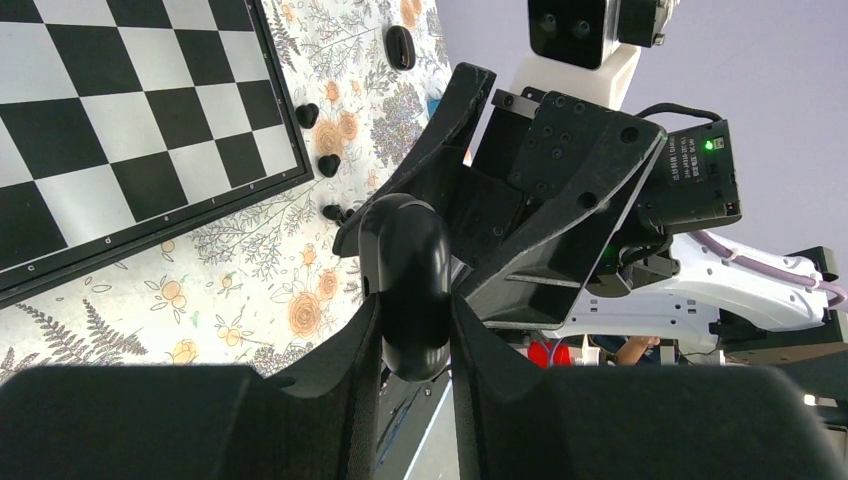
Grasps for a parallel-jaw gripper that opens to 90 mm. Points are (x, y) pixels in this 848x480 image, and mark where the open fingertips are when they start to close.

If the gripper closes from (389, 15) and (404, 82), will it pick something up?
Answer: Yes

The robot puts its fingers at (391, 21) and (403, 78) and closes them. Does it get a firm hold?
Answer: Yes

